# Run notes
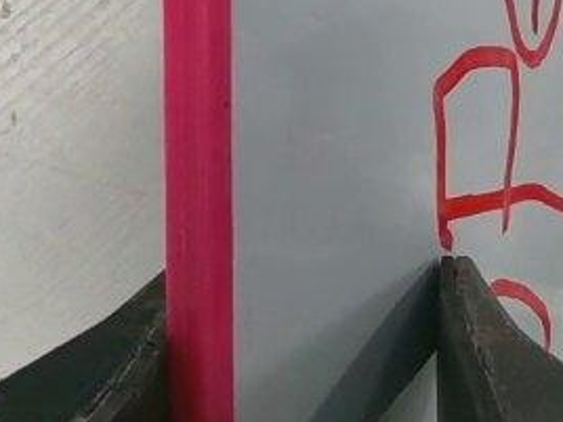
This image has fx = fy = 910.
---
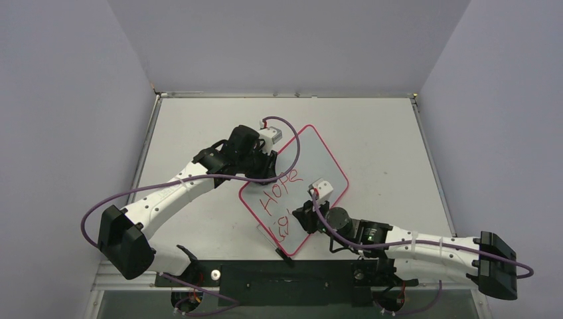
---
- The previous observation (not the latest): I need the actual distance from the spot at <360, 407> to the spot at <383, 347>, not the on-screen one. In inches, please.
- 0.4 inches
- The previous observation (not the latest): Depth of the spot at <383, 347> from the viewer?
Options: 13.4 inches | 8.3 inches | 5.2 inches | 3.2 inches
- 5.2 inches
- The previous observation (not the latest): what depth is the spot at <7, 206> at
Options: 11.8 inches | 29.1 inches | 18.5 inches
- 11.8 inches
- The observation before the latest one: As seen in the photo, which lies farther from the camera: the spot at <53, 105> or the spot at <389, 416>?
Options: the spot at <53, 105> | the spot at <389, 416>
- the spot at <53, 105>
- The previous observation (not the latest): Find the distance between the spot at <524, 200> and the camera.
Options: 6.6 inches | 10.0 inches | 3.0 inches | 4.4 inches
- 6.6 inches
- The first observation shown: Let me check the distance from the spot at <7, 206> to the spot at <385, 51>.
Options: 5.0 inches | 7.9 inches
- 7.9 inches
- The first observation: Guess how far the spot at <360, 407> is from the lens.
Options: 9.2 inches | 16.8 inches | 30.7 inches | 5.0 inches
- 5.0 inches
